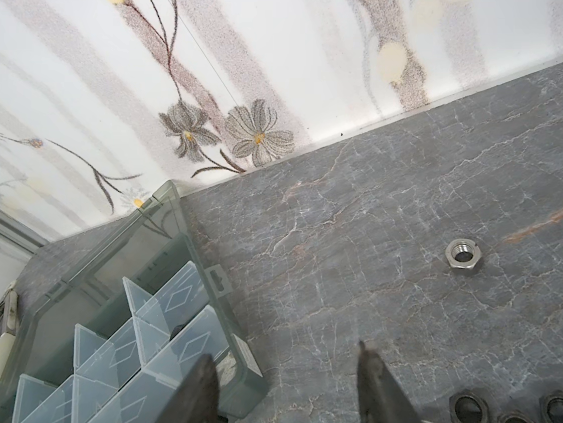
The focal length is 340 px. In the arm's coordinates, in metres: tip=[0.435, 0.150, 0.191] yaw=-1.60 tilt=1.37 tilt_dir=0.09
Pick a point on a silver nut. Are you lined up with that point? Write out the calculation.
Silver nut: pixel (464, 256)
Going straight down, the gripper lands: below the image
Offset right in the image ≈ 0.064 m
Offset up in the image ≈ 0.129 m
Image right, in the arm's axes = (cos(yaw), sin(yaw)) = (cos(-1.60), sin(-1.60)) = (-0.029, -1.000)
Image up, in the arm's axes = (-sin(yaw), cos(yaw)) = (1.000, -0.029)
Move = offset right × image right + offset up × image up = 0.064 × (-0.029, -1.000) + 0.129 × (1.000, -0.029) = (0.127, -0.068) m
Goal = tip + move = (0.435, 0.150) + (0.127, -0.068) = (0.562, 0.082) m
Distance to move = √(0.127² + (-0.068)²) = 0.144 m
Lined up (within 0.02 m)? 0.144 ≥ 0.02, so no
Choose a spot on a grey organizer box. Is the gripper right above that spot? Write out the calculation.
Grey organizer box: pixel (247, 390)
Going straight down, the gripper lands: below the image
Offset right in the image ≈ -0.115 m
Offset up in the image ≈ 0.061 m
Image right, in the arm's axes = (cos(yaw), sin(yaw)) = (cos(-1.60), sin(-1.60)) = (-0.029, -1.000)
Image up, in the arm's axes = (-sin(yaw), cos(yaw)) = (1.000, -0.029)
Move = offset right × image right + offset up × image up = -0.115 × (-0.029, -1.000) + 0.061 × (1.000, -0.029) = (0.064, 0.113) m
Goal = tip + move = (0.435, 0.150) + (0.064, 0.113) = (0.499, 0.263) m
Distance to move = √(0.064² + 0.113²) = 0.130 m
Lined up (within 0.02 m)? 0.130 ≥ 0.02, so no
